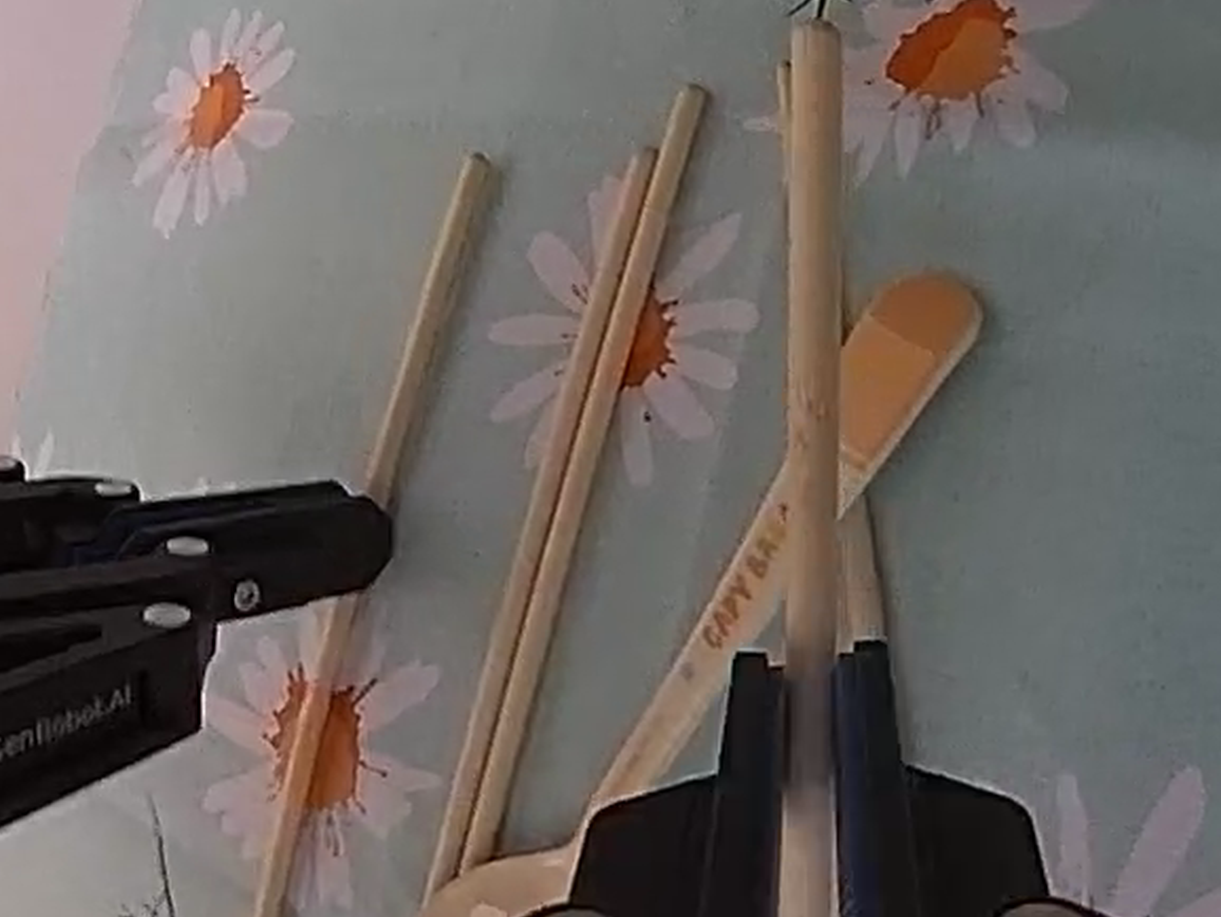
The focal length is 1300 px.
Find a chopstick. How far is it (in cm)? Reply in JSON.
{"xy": [687, 108], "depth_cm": 22.8}
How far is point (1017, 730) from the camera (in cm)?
18.0
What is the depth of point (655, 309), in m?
0.22
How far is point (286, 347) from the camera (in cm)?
26.5
